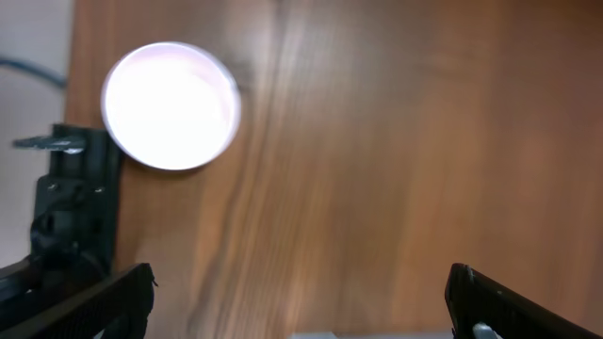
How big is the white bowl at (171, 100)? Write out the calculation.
Real size ≈ 12.5 cm
Edge pixels: (102, 106), (239, 106)
Size in pixels = 239 − 102 = 137 px
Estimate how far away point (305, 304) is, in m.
0.40
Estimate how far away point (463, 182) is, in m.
0.45
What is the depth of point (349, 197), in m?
0.40
